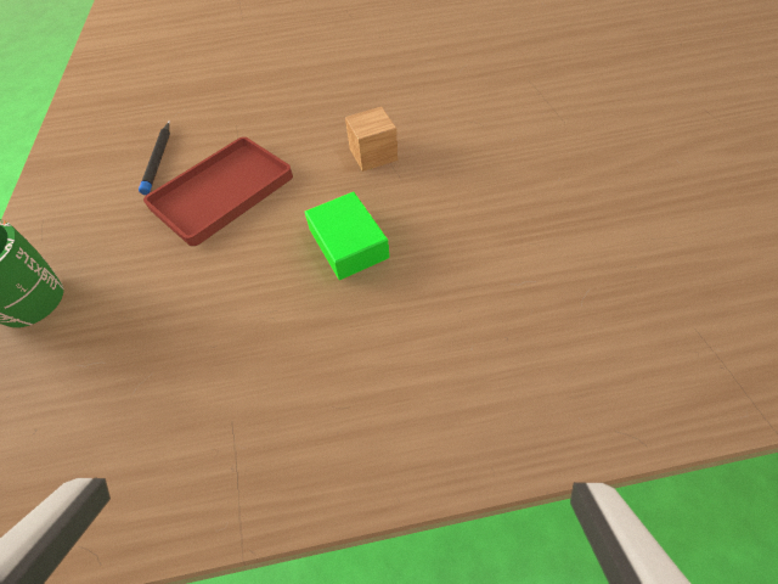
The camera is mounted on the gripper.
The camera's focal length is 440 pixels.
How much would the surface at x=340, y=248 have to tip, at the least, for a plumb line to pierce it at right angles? 0°
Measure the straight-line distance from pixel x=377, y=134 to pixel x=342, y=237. 11 centimeters
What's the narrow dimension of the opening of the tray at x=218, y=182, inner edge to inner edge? 7 centimeters
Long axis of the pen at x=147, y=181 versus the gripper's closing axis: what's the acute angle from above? 86°
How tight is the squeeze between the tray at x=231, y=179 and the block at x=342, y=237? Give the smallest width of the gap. 6 centimeters
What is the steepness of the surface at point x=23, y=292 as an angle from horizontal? 84°
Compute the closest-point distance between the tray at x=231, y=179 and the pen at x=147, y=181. 1 centimeter
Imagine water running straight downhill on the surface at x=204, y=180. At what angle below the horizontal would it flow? 0°
